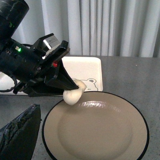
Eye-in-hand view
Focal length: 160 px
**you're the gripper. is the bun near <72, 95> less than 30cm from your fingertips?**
Yes.

